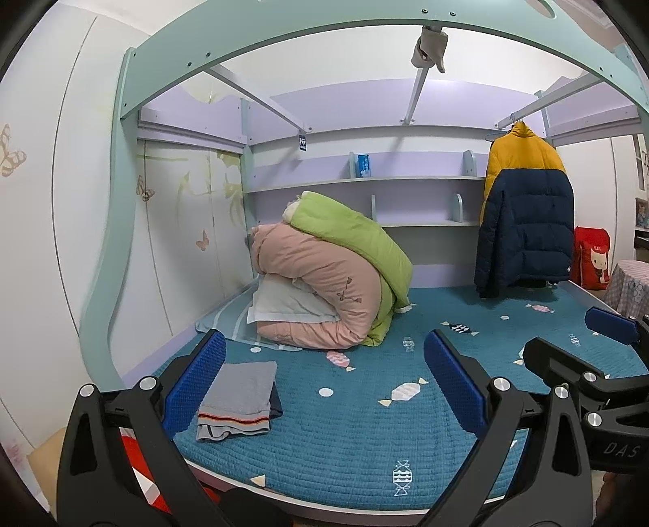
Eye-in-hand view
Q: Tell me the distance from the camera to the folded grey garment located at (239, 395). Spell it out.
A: Two feet
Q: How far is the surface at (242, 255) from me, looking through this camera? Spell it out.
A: Five feet
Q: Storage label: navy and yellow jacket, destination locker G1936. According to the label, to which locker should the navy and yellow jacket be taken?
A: The jacket should be taken to locker G1936.
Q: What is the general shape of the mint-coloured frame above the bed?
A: A curved arch
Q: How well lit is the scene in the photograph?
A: Brightly and evenly lit
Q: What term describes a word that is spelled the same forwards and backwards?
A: A palindrome
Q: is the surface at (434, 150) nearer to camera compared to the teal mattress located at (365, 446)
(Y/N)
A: N
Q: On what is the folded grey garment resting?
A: The folded grey garment is resting on the teal mattress.
